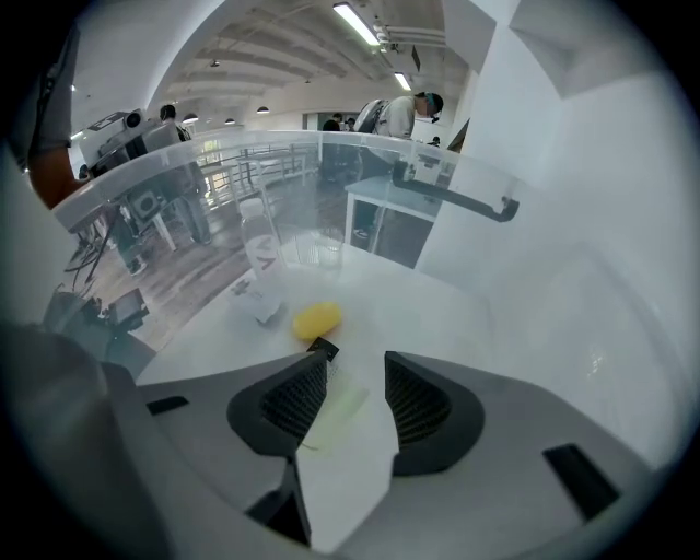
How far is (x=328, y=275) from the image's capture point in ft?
1.318

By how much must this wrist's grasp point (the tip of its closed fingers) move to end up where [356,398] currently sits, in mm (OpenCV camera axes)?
(13, 132, 112)

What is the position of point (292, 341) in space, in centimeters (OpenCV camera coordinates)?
(-10.4, 11.5, 27.3)

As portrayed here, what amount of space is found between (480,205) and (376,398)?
0.325 metres

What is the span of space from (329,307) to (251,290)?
160mm

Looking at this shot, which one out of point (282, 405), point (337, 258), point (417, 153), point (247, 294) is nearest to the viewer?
point (282, 405)

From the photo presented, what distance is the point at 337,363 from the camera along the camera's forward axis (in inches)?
10.03

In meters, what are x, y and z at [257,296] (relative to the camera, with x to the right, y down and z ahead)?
(-0.179, 0.040, 0.291)

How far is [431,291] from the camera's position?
390 mm

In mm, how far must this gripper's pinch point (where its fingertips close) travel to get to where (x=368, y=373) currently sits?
180

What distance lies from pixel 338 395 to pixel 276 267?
0.260m

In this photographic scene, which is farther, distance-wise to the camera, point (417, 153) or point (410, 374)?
point (417, 153)

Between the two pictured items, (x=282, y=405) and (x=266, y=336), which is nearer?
(x=282, y=405)

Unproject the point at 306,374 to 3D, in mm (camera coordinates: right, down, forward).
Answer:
(-25, 53, 81)

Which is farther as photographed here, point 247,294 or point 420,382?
point 247,294

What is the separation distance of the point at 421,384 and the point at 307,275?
14.27 inches

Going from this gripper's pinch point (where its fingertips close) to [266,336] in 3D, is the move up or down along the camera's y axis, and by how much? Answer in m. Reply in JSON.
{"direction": "down", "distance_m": 0.056}

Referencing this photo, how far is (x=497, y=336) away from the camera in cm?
30.7

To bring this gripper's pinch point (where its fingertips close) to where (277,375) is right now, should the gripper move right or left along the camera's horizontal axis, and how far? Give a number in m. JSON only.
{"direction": "left", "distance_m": 0.028}

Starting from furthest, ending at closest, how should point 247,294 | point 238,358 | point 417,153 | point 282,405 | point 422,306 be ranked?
point 422,306 > point 247,294 > point 238,358 > point 417,153 > point 282,405

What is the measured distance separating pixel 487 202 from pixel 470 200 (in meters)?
0.024

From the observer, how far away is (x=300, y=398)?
2.92 inches

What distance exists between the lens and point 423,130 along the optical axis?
10.851 feet

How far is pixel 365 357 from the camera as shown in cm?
26.8

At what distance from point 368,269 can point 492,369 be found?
1.196 ft

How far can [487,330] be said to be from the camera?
317 millimetres

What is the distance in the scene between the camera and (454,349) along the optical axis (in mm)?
286
